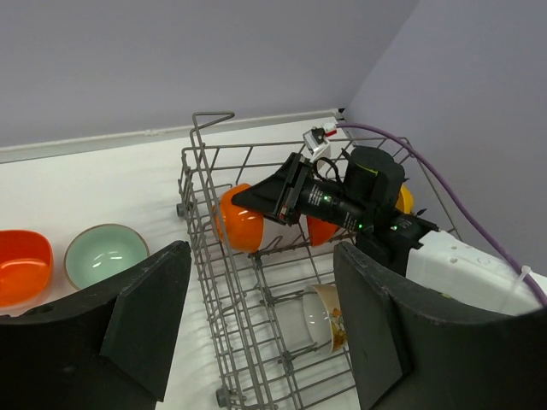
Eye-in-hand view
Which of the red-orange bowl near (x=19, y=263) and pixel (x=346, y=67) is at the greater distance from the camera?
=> Pixel (x=346, y=67) lies farther out.
